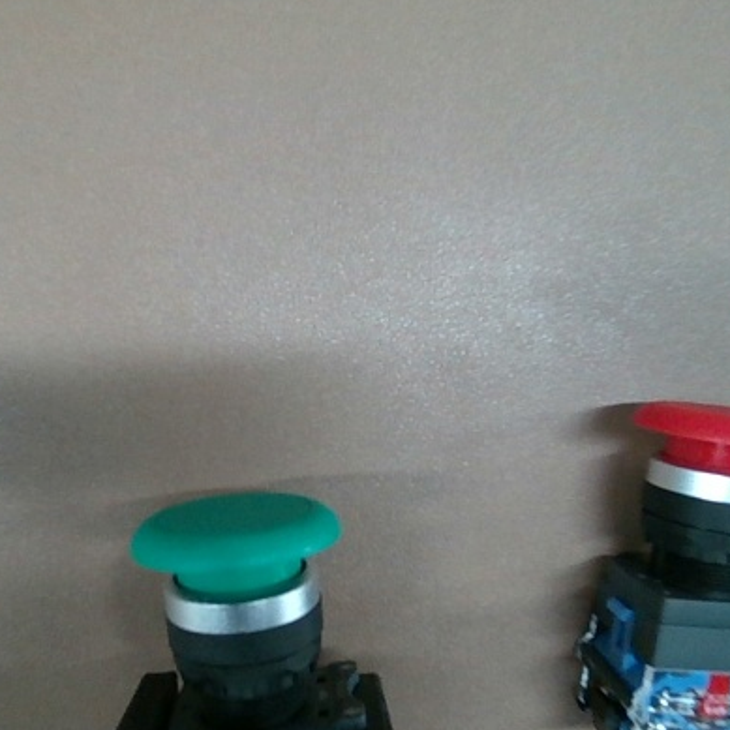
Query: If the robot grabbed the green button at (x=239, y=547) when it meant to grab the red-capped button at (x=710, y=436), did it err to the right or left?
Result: left
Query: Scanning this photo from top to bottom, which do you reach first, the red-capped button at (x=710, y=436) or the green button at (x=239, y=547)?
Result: the red-capped button
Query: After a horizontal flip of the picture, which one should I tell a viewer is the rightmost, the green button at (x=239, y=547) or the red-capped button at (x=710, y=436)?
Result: the green button
